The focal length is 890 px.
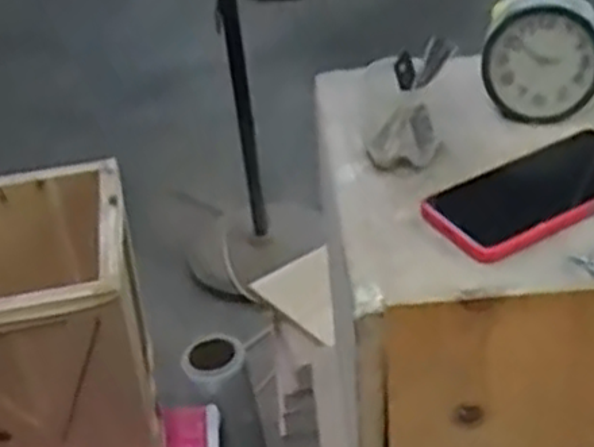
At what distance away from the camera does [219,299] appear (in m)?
2.261

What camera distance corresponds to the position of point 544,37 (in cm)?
68.5

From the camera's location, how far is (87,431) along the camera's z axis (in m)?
0.968

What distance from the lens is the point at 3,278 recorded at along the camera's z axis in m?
1.046

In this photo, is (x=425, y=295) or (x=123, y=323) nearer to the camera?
(x=425, y=295)

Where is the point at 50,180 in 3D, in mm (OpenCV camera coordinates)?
(-283, -49, 1025)

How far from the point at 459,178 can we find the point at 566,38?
0.454 ft

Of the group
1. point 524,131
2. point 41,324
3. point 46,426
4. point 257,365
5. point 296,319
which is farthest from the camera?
point 257,365

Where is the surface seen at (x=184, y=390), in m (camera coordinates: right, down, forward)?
(-0.177, 0.262, 1.378)

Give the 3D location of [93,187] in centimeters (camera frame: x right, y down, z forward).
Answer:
(-23.5, -4.2, 103.5)

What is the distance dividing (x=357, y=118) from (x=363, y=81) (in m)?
0.031

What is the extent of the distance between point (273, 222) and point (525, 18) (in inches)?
60.74

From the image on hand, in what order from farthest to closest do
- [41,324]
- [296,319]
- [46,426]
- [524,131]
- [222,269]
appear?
[222,269] > [296,319] > [46,426] > [41,324] > [524,131]

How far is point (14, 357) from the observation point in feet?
2.900

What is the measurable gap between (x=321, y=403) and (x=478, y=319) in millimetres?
515

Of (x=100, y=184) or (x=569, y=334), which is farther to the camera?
(x=100, y=184)

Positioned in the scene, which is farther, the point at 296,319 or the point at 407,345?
the point at 296,319

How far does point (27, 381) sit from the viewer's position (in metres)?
0.911

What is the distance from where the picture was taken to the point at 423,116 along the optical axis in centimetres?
65.2

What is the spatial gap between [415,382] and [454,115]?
211 millimetres

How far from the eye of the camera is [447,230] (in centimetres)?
60.5

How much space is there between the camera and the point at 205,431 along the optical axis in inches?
49.82

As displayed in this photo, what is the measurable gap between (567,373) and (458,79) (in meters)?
0.232
